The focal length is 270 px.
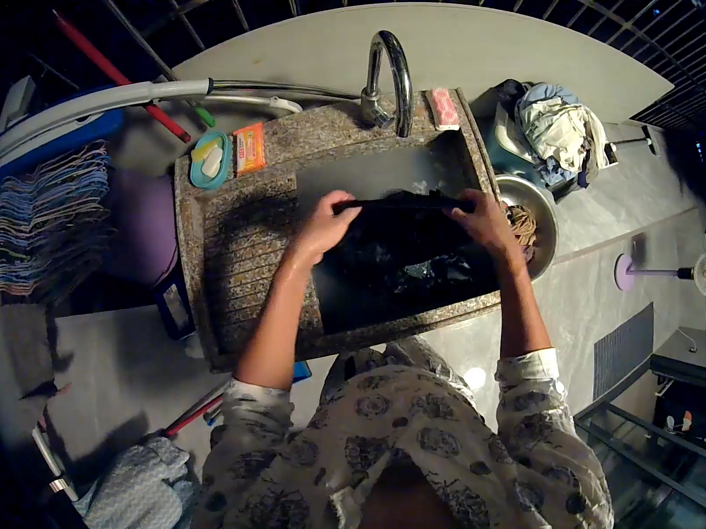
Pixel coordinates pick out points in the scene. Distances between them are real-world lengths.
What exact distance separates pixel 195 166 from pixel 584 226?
5.242ft

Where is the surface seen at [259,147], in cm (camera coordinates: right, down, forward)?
(-23.3, -28.1, 58.8)

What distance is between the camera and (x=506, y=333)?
14.45 inches

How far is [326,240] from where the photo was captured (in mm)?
387

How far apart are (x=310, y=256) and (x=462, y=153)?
59.8 centimetres

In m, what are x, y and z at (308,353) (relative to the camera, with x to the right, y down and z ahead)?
(-0.107, 0.206, 0.608)

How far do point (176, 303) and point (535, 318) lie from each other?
0.898 m

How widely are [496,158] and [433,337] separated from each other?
3.254 ft

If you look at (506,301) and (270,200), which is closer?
(506,301)

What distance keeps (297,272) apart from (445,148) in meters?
0.613

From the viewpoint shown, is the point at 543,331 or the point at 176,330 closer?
the point at 543,331

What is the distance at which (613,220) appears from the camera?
0.977 meters

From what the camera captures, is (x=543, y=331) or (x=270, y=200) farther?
(x=270, y=200)

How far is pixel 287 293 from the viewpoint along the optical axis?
36.2 centimetres

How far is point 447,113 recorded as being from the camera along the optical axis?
565mm

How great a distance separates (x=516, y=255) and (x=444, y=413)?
0.805 feet

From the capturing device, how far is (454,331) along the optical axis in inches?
54.32

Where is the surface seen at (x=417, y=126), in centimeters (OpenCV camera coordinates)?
(15.1, -34.3, 60.1)

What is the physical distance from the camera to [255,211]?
714 mm

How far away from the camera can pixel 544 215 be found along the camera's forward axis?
0.906 meters

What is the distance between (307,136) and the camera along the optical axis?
0.613 meters
